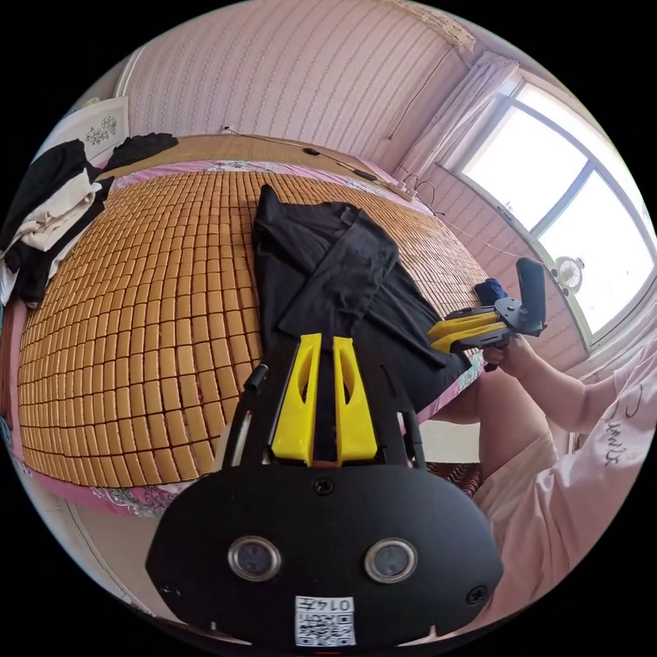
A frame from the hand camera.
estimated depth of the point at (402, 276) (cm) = 45.6
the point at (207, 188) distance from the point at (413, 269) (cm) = 67.6
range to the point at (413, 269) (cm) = 52.8
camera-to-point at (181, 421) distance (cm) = 17.2
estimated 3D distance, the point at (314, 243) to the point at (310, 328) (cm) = 19.9
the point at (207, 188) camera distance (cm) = 40.1
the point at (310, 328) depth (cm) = 29.6
